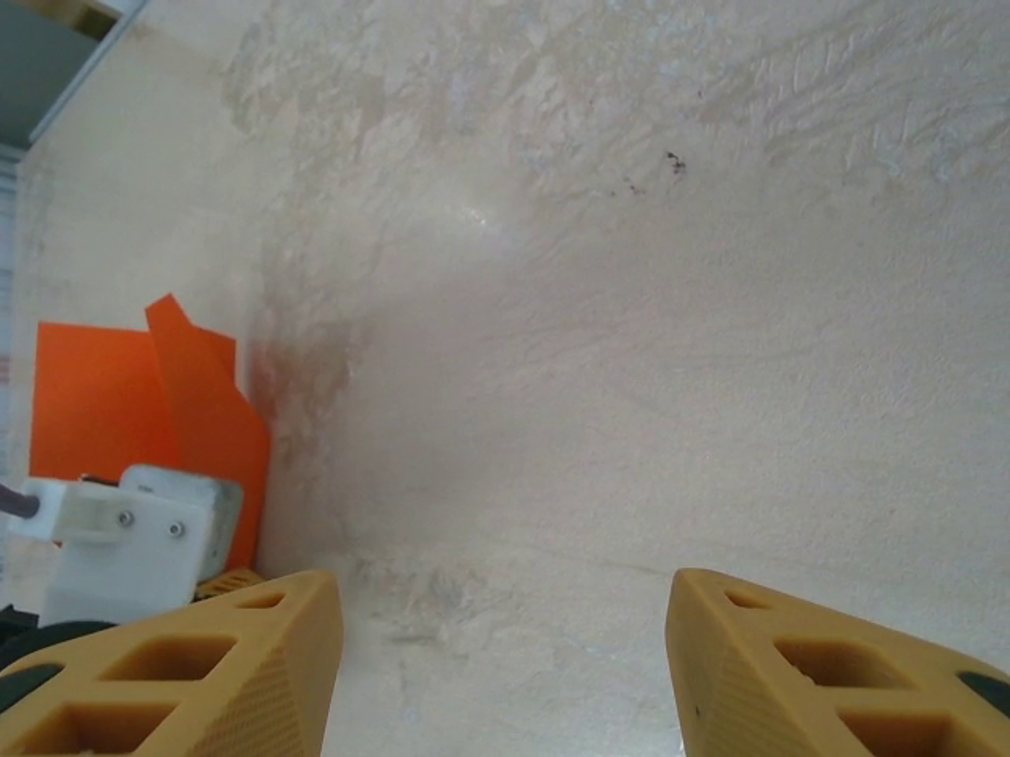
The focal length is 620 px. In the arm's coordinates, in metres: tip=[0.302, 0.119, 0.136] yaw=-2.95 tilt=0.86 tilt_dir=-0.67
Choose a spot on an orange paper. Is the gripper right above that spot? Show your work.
Orange paper: pixel (123, 398)
Spot straight below the gripper: (750, 529)
Offset right in the image ≈ -0.300 m
Offset up in the image ≈ 0.055 m
Image right, in the arm's axes = (cos(yaw), sin(yaw)) = (cos(-2.95), sin(-2.95)) = (-0.982, -0.190)
Image up, in the arm's axes = (-sin(yaw), cos(yaw)) = (0.190, -0.982)
Move = offset right · image right + offset up · image up = -0.300 · (-0.982, -0.190) + 0.055 · (0.190, -0.982) = (0.305, 0.003) m
Target = tip + move = (0.302, 0.119) + (0.305, 0.003) = (0.607, 0.122) m
Distance to move = √(0.305² + 0.003²) = 0.305 m
Lined up (within 0.02 m)? 0.305 ≥ 0.02, so no
